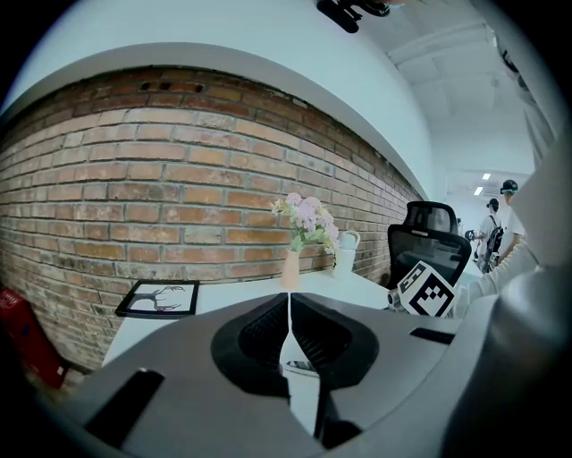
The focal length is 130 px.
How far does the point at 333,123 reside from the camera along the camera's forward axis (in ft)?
1.700

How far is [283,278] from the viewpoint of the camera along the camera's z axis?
1.384ft

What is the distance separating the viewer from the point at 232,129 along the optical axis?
1.135 feet

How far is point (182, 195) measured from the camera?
315mm

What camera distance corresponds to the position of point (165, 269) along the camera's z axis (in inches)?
12.21

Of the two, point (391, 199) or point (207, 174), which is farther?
point (391, 199)

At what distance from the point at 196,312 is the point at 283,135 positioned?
1.932 ft

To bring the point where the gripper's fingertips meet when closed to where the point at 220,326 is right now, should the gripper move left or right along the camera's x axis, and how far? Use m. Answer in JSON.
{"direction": "left", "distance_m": 0.042}

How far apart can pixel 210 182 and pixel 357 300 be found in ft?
1.895

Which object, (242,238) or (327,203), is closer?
(242,238)

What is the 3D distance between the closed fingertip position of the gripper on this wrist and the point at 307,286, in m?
0.375

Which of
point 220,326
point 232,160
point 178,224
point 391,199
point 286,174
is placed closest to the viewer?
point 220,326

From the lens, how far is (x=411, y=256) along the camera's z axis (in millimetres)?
617

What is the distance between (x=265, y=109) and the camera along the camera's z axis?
1.240ft

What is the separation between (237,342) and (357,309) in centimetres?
6.6

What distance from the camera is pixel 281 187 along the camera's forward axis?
0.452 meters

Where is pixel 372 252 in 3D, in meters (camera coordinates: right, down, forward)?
(0.583, 0.176, 0.823)

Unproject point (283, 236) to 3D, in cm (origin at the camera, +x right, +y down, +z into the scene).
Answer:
(-1.1, 3.5, 48.1)

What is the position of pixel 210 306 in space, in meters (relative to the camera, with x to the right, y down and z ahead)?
(-0.191, 0.199, 0.283)

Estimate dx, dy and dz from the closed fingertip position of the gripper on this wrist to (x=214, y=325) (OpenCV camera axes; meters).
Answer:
(-0.046, -0.002, -0.054)

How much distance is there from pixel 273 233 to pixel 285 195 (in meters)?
0.140

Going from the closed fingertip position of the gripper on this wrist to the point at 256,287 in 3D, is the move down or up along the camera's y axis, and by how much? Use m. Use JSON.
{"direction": "down", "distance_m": 0.143}

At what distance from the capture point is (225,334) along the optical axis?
0.050m

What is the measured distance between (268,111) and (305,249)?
534mm

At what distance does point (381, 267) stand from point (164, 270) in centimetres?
132.7

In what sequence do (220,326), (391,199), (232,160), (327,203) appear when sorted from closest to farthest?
(220,326)
(232,160)
(327,203)
(391,199)

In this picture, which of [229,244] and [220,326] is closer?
[220,326]
